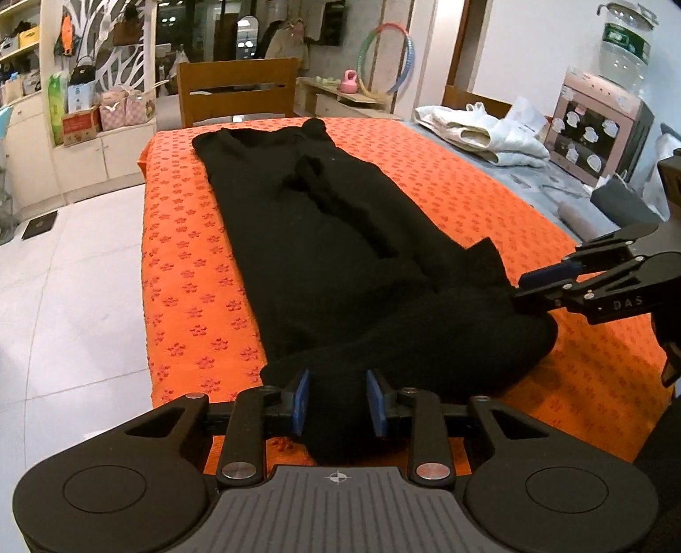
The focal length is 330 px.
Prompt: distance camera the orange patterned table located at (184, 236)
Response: Maybe 29.0cm.

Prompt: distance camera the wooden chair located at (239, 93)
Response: Maybe 96.7cm.

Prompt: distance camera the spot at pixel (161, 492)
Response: Maybe 4.4cm.

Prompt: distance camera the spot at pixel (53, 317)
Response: Maybe 105.0cm.

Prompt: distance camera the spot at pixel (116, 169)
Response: Maybe 183.2cm.

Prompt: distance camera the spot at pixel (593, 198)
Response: Maybe 49.8cm.

